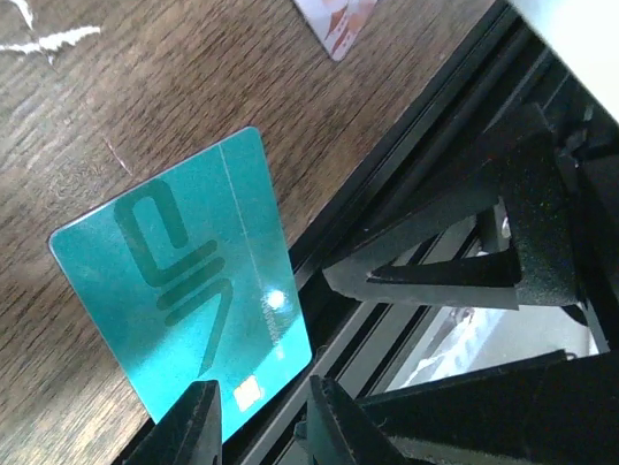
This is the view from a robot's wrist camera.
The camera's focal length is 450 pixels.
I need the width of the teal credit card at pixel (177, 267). 5.4cm.
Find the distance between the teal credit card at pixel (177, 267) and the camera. 10.6cm.
